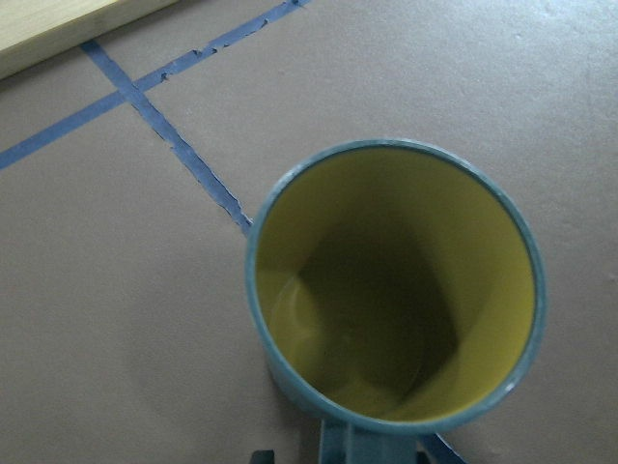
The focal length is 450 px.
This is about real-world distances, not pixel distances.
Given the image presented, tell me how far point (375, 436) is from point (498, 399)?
0.032 metres

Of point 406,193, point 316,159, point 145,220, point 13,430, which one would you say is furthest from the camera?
point 145,220

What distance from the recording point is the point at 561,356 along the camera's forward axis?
0.703 ft

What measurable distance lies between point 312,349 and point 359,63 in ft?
0.592

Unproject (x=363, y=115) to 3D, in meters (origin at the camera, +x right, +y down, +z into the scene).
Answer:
(0.032, -0.070, 0.265)

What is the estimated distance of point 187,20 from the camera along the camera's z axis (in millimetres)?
285

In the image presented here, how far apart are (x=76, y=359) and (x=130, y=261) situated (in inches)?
1.92

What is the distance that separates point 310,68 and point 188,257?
0.141 metres

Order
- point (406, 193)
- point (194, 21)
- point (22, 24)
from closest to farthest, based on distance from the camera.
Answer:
point (406, 193) < point (22, 24) < point (194, 21)

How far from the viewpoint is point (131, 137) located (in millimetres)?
245

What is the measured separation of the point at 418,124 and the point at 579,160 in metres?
0.097

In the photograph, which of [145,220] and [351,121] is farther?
[351,121]

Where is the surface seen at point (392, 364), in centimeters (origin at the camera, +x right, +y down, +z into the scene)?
(3.7, 5.9, 20.3)

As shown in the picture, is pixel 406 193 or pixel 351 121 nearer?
pixel 406 193

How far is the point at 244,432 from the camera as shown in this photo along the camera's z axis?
0.621 feet

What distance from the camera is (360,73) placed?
0.278m

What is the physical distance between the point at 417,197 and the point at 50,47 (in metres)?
0.233

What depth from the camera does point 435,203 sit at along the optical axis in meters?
0.156

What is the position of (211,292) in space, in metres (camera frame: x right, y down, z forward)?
(-0.046, 0.027, 0.213)

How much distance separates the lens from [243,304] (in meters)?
0.212

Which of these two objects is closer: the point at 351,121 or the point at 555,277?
the point at 555,277

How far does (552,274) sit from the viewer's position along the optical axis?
23.2 cm

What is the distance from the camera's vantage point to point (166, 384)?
19.5cm
